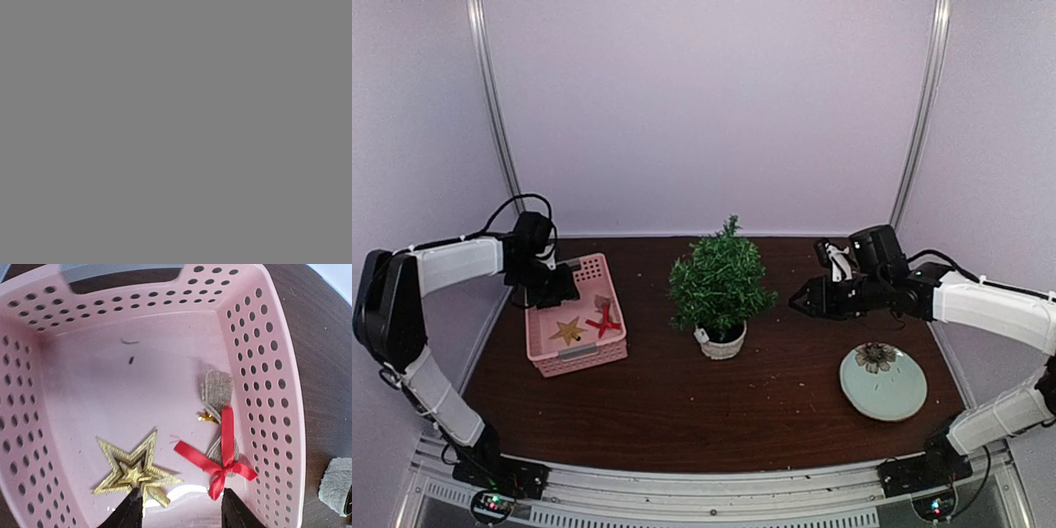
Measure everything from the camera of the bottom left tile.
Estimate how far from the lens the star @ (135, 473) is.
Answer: About 0.164m.
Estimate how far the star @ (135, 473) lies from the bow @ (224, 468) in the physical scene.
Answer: About 0.090m.
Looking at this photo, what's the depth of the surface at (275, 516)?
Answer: About 0.152m.
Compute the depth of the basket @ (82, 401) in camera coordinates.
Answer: About 0.153m.
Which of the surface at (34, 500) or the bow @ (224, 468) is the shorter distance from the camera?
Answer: The surface at (34, 500).
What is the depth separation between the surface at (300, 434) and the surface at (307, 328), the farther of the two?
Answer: About 0.110m.
